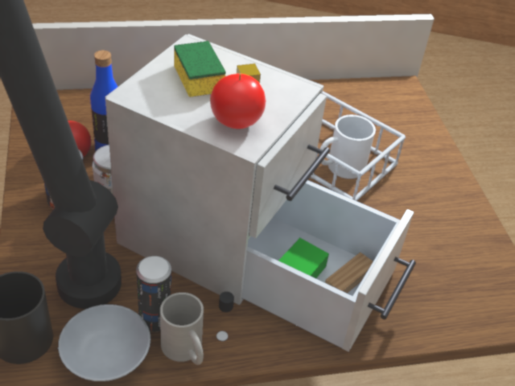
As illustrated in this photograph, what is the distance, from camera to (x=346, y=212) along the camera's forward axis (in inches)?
49.84

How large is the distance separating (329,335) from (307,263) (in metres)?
0.137

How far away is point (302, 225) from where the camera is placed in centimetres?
134.3

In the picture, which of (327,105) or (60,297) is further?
(327,105)

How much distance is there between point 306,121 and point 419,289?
1.303 ft

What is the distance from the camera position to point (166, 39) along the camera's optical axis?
1.592 meters

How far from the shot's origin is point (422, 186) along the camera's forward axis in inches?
58.47

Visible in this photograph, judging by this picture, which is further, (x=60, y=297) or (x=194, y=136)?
(x=60, y=297)

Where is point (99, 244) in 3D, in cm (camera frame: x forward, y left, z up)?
(113.7, 25.0, -8.1)

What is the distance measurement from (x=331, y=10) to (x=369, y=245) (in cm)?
270.7

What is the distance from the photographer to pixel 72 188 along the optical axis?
1.045 m

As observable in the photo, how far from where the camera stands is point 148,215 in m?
1.204

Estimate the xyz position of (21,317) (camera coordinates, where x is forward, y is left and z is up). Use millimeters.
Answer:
(1038, 341, -179)

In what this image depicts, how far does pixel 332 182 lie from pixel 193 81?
0.458 metres

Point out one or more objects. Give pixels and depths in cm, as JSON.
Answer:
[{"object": "mug", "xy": [348, 146], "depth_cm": 142.7}, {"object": "cap", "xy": [226, 301], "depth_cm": 119.7}]

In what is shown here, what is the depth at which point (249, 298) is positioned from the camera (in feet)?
4.005

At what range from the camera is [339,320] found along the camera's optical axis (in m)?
1.134

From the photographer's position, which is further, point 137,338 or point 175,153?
point 137,338
